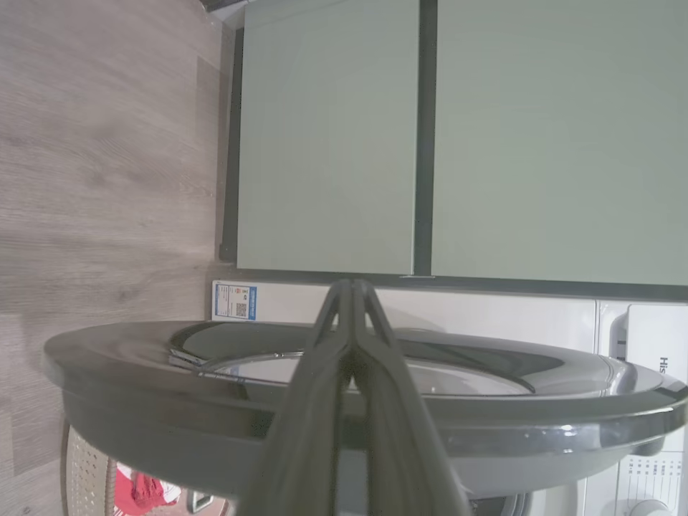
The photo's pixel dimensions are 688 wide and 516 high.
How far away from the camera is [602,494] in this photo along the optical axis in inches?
17.93

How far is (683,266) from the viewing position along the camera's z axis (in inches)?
16.54

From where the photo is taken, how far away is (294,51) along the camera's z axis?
0.622 meters

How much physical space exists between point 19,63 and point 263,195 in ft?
1.249

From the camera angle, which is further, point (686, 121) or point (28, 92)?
point (28, 92)

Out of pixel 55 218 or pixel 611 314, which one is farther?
pixel 55 218

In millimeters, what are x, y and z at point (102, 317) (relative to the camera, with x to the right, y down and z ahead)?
(-410, 101, 607)

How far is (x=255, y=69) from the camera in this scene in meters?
0.656

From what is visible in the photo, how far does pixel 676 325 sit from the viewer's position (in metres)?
0.427

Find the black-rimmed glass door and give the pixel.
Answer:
(550, 423)

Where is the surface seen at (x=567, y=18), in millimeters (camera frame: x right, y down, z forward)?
(306, -328, 461)

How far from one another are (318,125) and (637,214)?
0.496 meters

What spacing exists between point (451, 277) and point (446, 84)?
295mm

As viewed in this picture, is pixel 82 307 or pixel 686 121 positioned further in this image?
pixel 82 307

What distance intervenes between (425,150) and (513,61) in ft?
0.560

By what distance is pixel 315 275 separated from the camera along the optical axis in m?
0.627

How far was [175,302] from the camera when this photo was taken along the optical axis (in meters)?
0.753

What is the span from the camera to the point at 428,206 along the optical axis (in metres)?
0.547
